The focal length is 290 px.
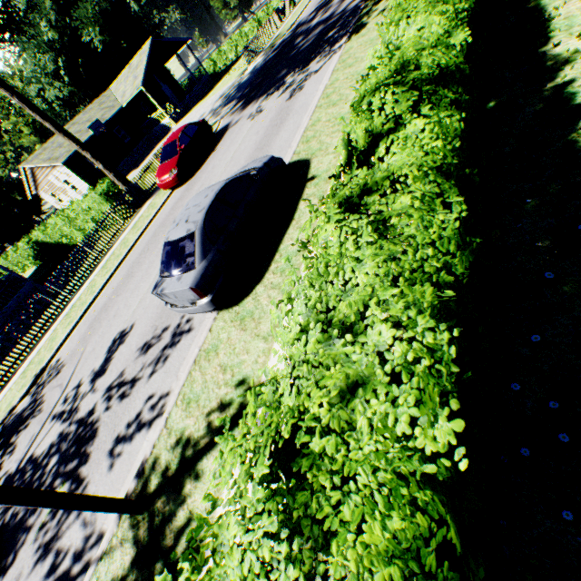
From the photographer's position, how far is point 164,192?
16125 mm

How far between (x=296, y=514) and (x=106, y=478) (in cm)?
581

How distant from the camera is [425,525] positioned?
4.03 ft

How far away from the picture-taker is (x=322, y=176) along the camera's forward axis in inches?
285

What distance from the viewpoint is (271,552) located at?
138cm

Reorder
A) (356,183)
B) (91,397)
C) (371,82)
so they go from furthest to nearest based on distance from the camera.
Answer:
1. (91,397)
2. (371,82)
3. (356,183)

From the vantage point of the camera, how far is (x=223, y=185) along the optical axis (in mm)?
6504

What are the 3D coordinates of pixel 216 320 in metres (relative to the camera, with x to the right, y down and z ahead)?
(-1.60, 0.64, 6.27)

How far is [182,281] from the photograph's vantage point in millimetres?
5746

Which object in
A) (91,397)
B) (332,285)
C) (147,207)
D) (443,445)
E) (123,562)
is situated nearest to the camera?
(443,445)

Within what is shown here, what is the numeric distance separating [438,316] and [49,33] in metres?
61.0

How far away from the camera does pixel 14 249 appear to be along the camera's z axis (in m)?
28.6

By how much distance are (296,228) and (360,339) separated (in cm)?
499

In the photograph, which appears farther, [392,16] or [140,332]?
[140,332]

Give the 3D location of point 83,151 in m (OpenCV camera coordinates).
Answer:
(-12.28, -8.25, 17.20)

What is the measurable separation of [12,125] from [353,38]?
84.9 metres

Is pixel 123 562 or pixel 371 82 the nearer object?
pixel 371 82

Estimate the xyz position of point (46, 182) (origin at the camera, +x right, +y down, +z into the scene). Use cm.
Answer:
(-2676, -1181, 3189)

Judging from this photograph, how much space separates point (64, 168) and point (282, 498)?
37371 millimetres

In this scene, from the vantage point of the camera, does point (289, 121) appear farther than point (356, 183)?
Yes

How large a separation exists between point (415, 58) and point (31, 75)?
57977mm

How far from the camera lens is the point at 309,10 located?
25844 millimetres

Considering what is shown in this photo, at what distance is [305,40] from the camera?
18.9 meters
